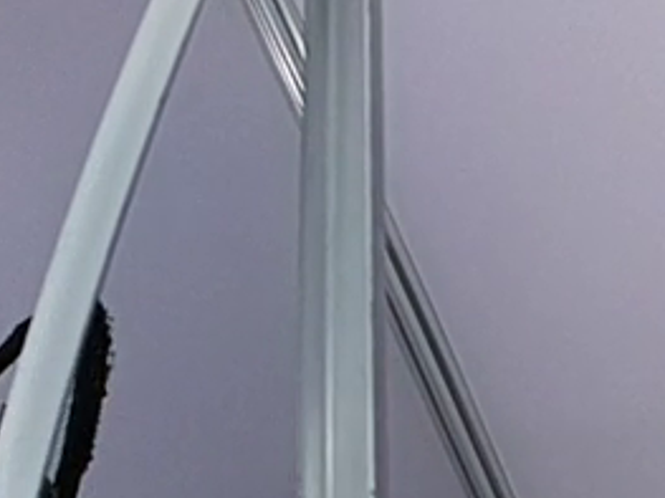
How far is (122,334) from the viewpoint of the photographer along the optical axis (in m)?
0.646

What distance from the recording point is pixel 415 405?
2.519 feet

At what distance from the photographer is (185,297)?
67.9 cm

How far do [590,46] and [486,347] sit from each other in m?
0.289

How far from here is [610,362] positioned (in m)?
0.614

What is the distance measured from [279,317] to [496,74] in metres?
0.267

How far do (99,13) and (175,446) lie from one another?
1.182 ft

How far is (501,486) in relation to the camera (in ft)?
2.496

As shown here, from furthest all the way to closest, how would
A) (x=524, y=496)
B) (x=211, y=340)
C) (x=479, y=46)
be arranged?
1. (x=524, y=496)
2. (x=211, y=340)
3. (x=479, y=46)

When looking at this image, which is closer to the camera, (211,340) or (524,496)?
(211,340)

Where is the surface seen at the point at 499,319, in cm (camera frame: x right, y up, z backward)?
(13.7, -5.7, -69.7)

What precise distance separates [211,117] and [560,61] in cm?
30.4

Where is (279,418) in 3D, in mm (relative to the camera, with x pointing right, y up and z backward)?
(-44, -138, -696)

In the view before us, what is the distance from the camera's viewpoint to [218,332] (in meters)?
0.688

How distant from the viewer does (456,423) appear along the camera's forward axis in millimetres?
765

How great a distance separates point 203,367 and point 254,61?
276mm

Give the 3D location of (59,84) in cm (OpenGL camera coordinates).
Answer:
(-21.8, 13.4, -66.2)

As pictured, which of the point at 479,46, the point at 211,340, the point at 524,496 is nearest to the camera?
the point at 479,46

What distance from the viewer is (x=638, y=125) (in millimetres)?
526

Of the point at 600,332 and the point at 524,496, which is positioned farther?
the point at 524,496

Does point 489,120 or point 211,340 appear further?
point 211,340

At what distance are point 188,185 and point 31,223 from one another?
0.135m

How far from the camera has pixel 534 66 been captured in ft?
1.898
